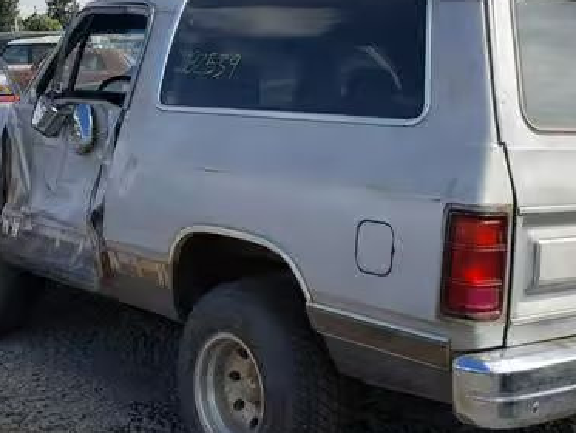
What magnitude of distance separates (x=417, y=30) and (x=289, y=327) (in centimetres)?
117

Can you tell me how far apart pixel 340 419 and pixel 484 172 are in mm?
1133

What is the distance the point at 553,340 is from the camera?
10.9 feet

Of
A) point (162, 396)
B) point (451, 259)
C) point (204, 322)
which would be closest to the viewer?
point (451, 259)

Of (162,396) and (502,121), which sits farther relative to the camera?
(162,396)

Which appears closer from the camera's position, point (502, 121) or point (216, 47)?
point (502, 121)

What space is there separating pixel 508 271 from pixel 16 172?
3.06 metres

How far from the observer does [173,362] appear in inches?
217

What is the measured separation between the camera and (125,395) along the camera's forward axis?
5050 millimetres

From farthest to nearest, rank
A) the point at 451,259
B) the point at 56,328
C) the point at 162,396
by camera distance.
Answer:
1. the point at 56,328
2. the point at 162,396
3. the point at 451,259

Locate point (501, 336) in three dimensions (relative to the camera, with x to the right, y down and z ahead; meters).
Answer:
(0.68, 0.38, 3.20)

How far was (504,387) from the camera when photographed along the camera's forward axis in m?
3.10

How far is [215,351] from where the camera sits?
4064 mm

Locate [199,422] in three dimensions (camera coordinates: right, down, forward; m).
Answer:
(-0.35, 0.82, 4.09)

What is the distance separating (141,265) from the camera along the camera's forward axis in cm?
441

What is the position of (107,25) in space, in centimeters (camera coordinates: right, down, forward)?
(-90, -95, 510)

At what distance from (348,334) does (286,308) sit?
392mm

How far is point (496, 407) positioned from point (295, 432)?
843mm

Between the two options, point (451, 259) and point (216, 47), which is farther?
point (216, 47)

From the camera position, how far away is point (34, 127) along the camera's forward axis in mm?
5206

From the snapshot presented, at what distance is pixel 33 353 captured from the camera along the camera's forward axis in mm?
5671

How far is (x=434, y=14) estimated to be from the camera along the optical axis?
3.44m

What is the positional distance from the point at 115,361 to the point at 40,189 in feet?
3.53
